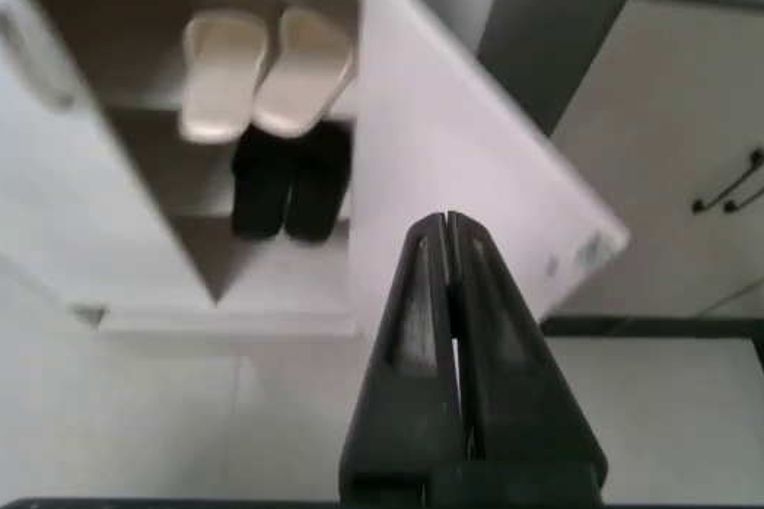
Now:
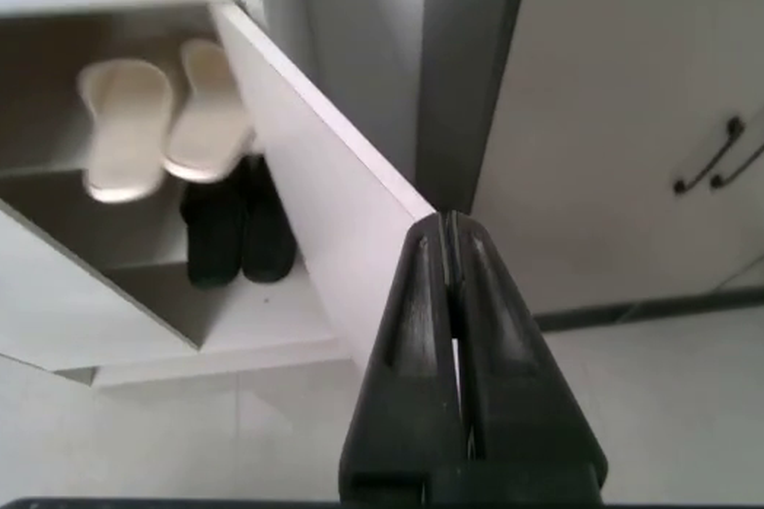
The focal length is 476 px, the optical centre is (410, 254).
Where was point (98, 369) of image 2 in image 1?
[107, 311]
